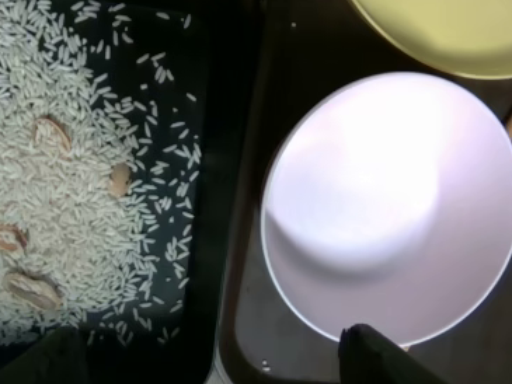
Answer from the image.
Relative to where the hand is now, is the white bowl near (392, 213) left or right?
right
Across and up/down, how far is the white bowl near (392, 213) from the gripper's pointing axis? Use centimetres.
9.6 right, 4.5 down
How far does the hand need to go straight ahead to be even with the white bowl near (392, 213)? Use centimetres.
13.8
